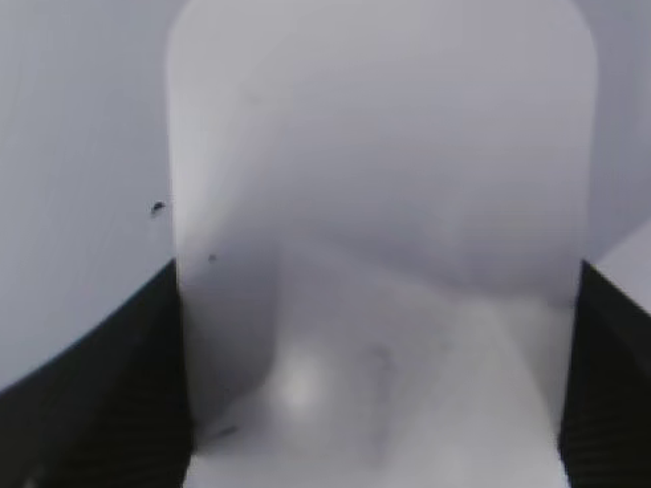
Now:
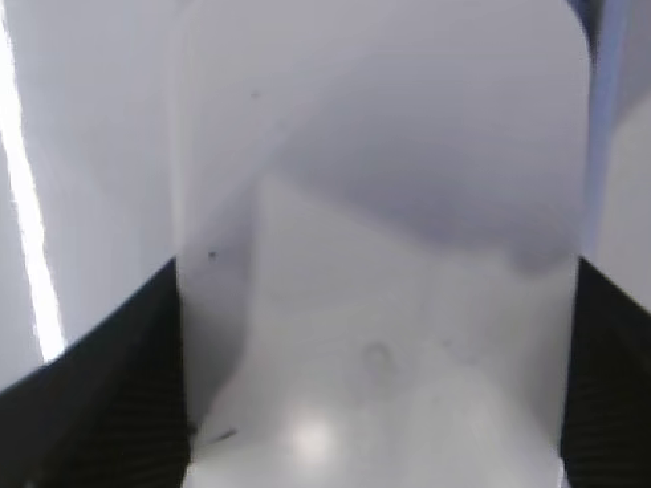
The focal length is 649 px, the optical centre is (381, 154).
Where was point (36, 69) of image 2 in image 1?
out of view
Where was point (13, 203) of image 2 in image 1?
out of view
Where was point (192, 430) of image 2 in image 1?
on the gripper
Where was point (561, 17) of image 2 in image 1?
moved
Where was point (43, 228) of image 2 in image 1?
out of view
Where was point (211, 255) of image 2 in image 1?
moved
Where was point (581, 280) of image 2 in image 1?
on the gripper
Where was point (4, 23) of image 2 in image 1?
out of view
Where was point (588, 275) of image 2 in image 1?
on the gripper
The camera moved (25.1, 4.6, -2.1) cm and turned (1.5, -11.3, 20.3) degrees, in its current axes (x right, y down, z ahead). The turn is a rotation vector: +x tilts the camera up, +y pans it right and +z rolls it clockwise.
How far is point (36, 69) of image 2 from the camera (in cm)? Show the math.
Match in image 1: out of view, so can't triangulate
Depth by eye: about 12.8 cm
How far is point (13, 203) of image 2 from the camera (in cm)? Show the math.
Match in image 1: out of view, so can't triangulate
Depth by eye: about 13.8 cm
